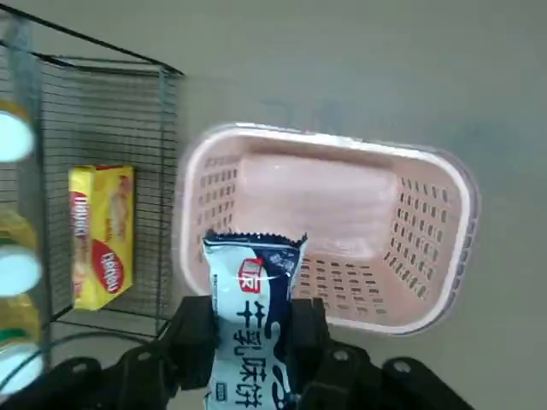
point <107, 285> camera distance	18.8 inches
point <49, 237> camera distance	21.5 inches
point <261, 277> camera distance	4.6 inches
